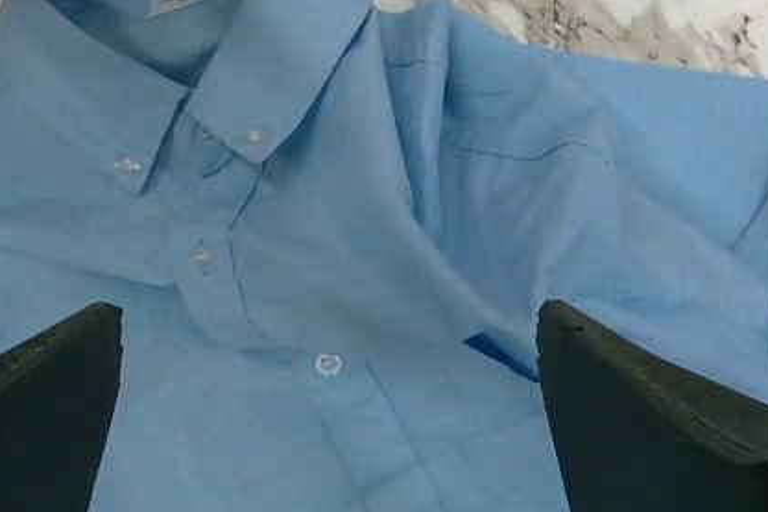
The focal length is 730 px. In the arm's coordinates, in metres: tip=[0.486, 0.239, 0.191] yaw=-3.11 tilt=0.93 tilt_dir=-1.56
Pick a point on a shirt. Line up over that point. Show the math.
Shirt: pixel (370, 333)
Where the gripper would land: (329, 300)
Error right in the picture: about 0.014 m
Error up in the picture: about -0.010 m
Picture right, in the arm's axes = (cos(yaw), sin(yaw)) = (cos(-3.11), sin(-3.11)) = (-1.000, -0.032)
Picture up, in the arm's axes = (-sin(yaw), cos(yaw)) = (0.032, -1.000)
Move = error right * picture right + error up * picture up = 0.014 * (-1.000, -0.032) + (-0.010) * (0.032, -1.000) = (-0.014, 0.010) m
Target = tip + move = (0.486, 0.239) + (-0.014, 0.010) = (0.472, 0.249) m
Length of the move = sqrt((-0.014)^2 + 0.010^2) = 0.017 m
Lined up already (within 0.02 m)? 0.017 < 0.02, so yes
